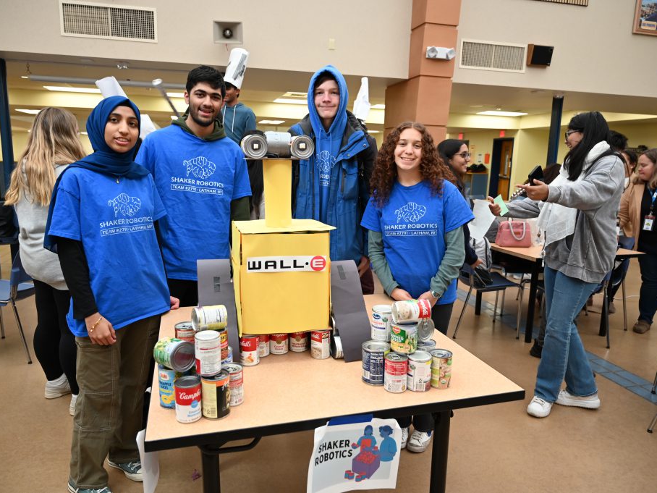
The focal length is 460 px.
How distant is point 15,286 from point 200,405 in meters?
2.51

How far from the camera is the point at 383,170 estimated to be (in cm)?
203

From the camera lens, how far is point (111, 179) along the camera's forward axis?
1620 mm

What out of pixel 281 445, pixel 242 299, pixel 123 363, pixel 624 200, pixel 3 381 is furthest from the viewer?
pixel 624 200

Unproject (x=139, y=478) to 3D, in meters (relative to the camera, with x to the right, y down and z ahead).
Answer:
(-0.81, 0.99, 1.94)

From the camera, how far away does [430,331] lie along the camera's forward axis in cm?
147

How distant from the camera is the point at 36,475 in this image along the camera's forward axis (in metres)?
1.99

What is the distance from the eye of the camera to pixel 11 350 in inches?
131

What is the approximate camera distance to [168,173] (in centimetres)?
194

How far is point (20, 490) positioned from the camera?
6.23 feet

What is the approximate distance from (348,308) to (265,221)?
410 millimetres

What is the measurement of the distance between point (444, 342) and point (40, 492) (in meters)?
1.77

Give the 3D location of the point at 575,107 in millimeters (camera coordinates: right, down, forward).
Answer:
(4649, -2616, 8724)

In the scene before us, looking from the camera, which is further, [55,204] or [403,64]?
[403,64]

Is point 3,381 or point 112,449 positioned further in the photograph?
point 3,381

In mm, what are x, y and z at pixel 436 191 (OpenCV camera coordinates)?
(463, -236, 1975)

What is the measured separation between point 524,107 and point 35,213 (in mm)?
9351

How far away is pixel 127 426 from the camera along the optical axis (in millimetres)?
1923

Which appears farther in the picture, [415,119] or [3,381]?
[415,119]

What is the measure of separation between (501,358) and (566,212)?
1.45m

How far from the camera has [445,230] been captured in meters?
2.01

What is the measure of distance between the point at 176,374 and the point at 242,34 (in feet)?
17.7

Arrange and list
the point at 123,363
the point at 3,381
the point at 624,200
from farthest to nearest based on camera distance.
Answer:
the point at 624,200, the point at 3,381, the point at 123,363
